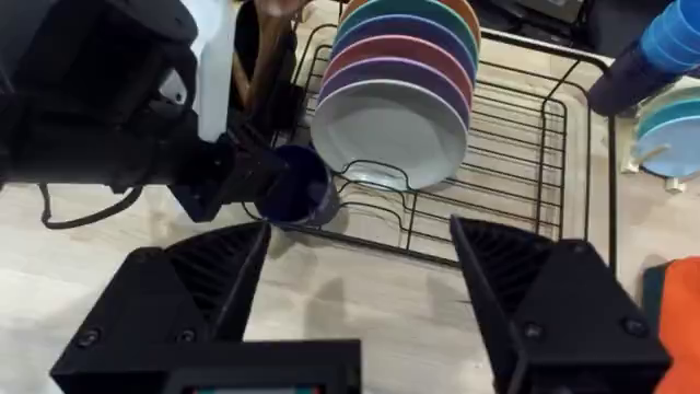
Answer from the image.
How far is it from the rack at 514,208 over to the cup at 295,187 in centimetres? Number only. 30.5
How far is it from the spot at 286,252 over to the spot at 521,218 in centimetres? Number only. 30.9
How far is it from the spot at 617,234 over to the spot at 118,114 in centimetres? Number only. 58.9
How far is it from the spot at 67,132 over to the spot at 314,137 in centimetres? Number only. 28.7
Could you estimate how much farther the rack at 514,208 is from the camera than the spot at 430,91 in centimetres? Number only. 14.5
